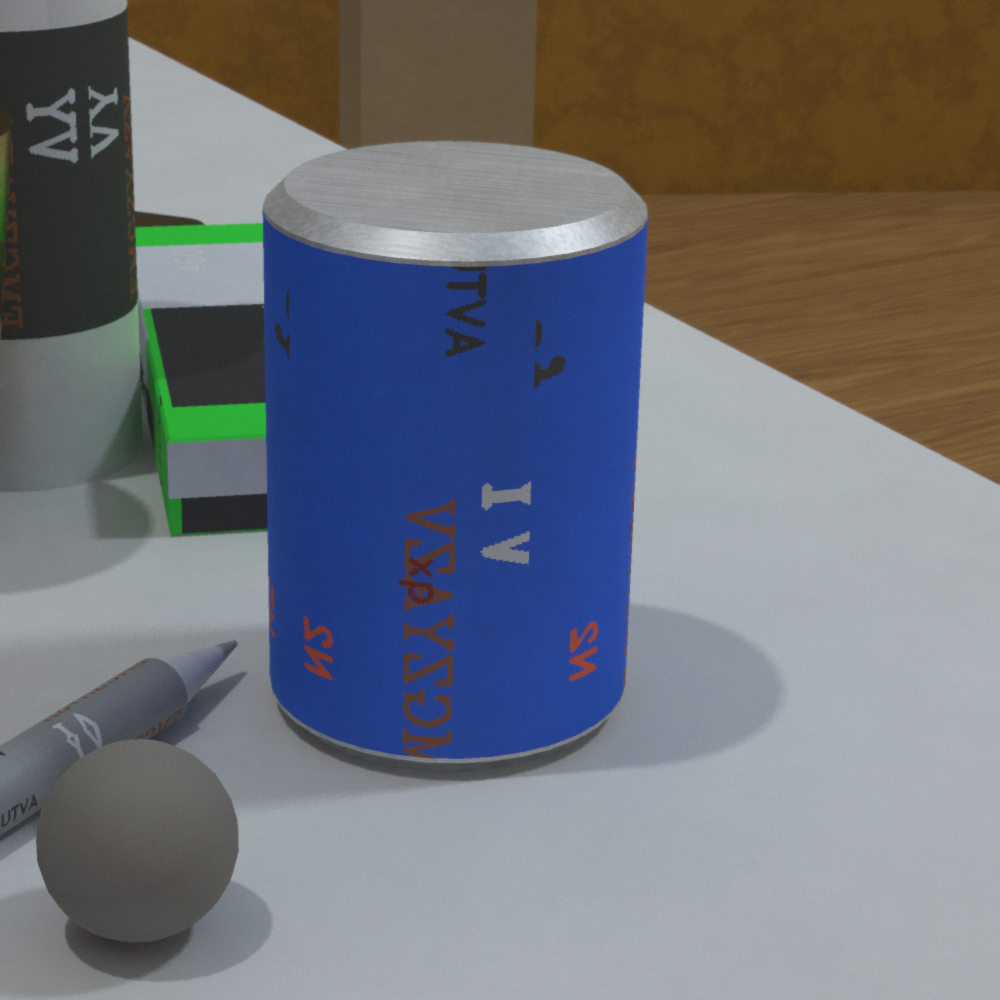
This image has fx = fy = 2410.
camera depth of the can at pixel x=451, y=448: 0.445 m.
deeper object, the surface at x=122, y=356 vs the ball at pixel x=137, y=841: The surface at x=122, y=356.
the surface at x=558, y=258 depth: 0.437 m.
